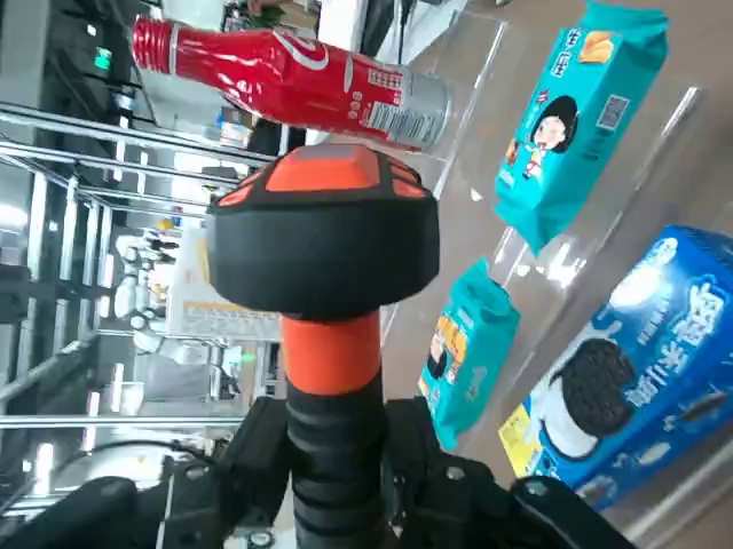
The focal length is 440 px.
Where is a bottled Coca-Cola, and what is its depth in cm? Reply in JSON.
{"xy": [288, 78], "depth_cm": 25.1}
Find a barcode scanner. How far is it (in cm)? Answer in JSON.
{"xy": [326, 297], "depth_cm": 8.9}
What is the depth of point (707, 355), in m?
0.19
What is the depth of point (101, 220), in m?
3.73
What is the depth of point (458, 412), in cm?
29.8
